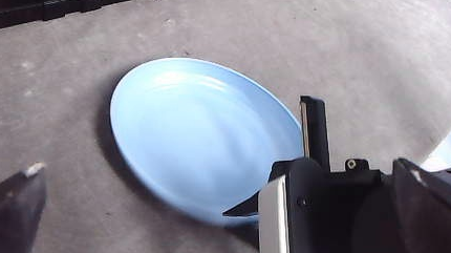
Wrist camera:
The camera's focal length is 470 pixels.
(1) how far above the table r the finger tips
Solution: About 28 centimetres
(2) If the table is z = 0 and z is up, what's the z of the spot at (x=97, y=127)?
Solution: About 0 centimetres
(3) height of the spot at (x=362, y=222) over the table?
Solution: About 20 centimetres
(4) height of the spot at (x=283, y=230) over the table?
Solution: About 17 centimetres
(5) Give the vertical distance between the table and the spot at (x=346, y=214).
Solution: About 19 centimetres
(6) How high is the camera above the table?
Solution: About 38 centimetres
